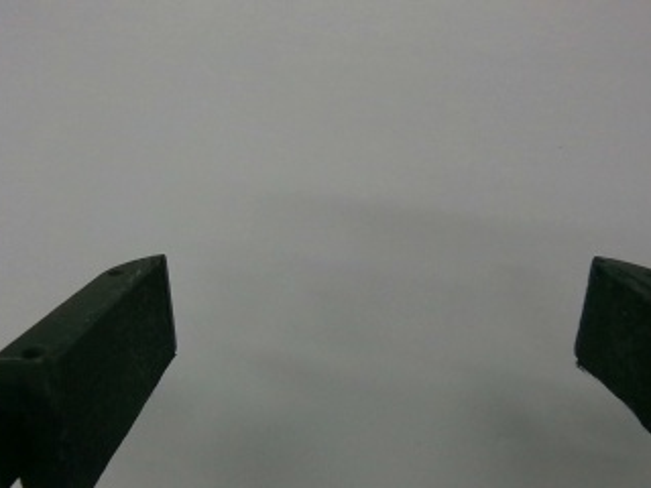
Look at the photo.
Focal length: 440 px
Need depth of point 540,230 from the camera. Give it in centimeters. 14.3 centimeters.
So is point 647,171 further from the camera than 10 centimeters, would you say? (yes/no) Yes.
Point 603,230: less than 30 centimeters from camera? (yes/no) Yes.
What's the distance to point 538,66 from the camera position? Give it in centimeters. 20.8 centimeters.
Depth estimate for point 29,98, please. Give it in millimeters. 211 millimeters.
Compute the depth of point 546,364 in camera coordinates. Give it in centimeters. 11.4 centimeters.
